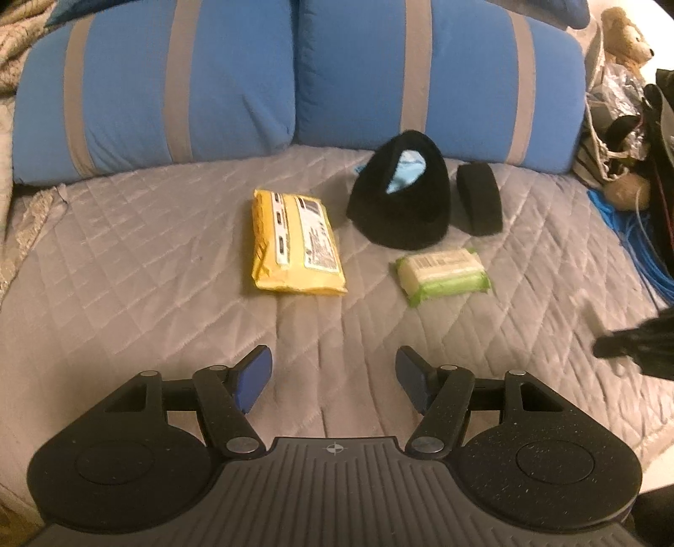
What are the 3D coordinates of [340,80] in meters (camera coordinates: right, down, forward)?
(0.009, -0.318, 0.425)

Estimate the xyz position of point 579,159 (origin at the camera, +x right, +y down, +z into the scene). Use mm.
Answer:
(535, -266, 490)

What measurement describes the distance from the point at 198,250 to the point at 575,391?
0.441m

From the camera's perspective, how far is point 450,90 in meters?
0.425

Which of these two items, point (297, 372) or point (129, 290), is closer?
point (297, 372)

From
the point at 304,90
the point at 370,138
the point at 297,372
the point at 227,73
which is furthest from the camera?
the point at 370,138

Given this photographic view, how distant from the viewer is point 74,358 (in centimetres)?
23.3

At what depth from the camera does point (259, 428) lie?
0.216 m

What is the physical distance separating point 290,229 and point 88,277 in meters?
0.272

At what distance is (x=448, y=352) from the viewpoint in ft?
0.879

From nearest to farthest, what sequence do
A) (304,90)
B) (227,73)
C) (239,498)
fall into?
(239,498) < (227,73) < (304,90)

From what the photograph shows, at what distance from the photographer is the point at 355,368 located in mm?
256

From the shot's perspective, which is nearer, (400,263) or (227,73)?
(400,263)

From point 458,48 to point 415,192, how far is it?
0.284 metres

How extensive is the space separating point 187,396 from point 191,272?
0.256 metres

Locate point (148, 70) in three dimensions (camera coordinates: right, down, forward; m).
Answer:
(-0.298, -0.337, 0.349)

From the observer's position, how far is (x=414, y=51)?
0.391 metres

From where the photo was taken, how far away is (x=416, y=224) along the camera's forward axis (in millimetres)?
376

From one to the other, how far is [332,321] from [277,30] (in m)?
0.466

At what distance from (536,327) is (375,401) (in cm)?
19.8

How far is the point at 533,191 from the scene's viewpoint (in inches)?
17.28

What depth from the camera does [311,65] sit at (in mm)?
413

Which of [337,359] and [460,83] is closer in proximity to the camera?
[337,359]
